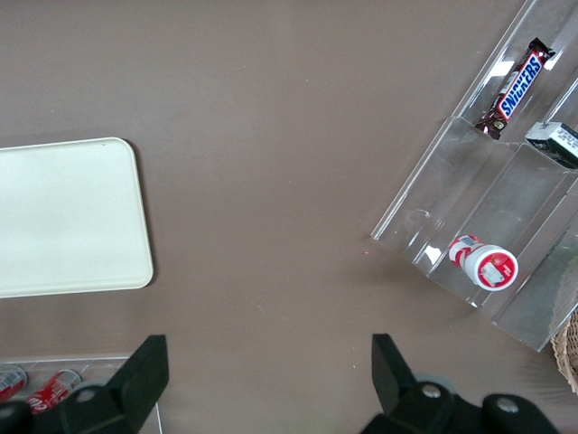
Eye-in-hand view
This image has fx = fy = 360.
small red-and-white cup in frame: Yep.
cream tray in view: Yep.
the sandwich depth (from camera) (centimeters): Sandwich not visible.
